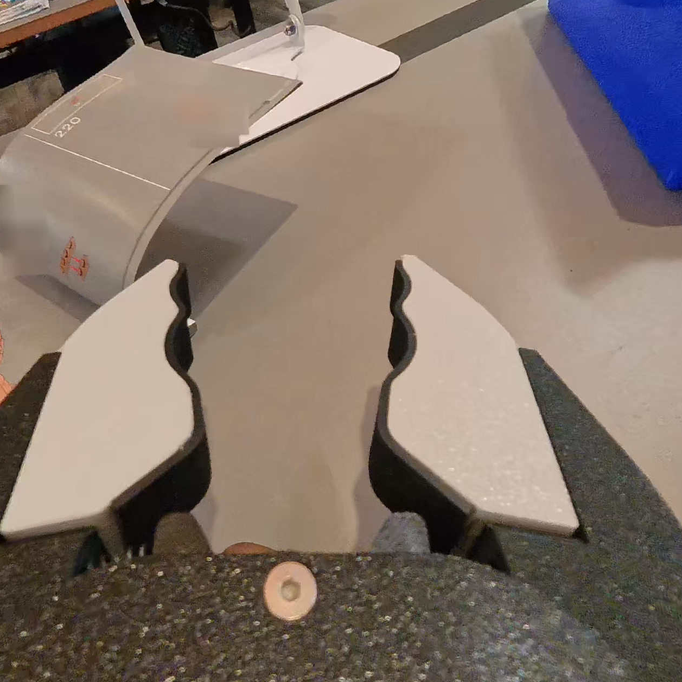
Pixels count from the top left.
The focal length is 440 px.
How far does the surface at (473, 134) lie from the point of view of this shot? About 288mm
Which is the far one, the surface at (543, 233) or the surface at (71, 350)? The surface at (543, 233)
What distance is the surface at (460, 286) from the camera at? About 219mm
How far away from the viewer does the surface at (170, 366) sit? About 84mm
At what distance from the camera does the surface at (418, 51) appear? About 368mm
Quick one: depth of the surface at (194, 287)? About 235mm
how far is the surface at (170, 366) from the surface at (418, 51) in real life About 400mm
